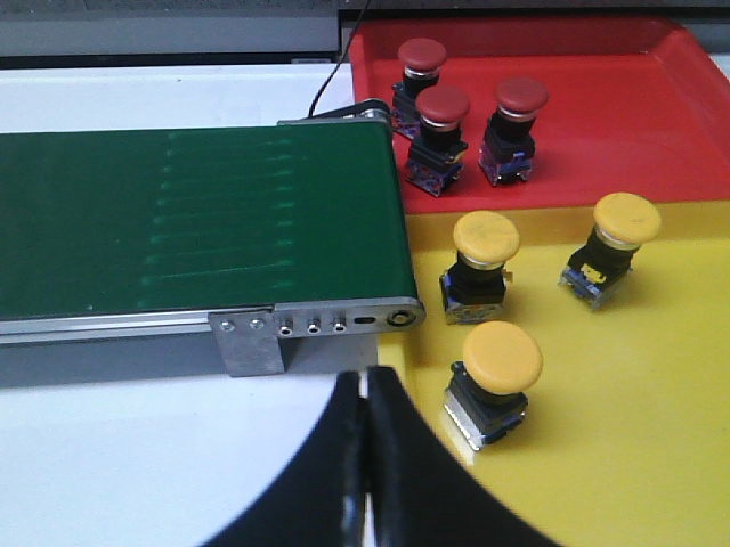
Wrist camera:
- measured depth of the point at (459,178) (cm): 45.4
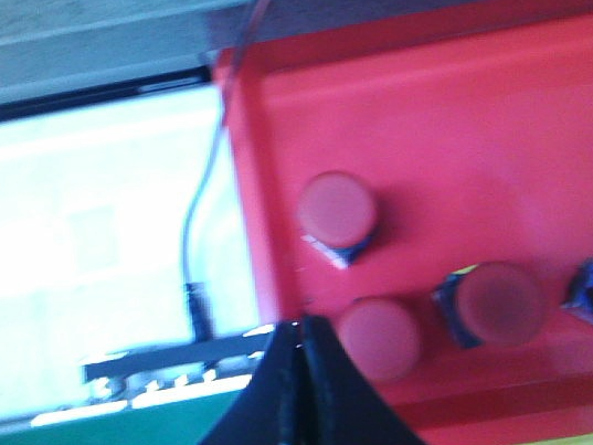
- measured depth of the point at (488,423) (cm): 27.9
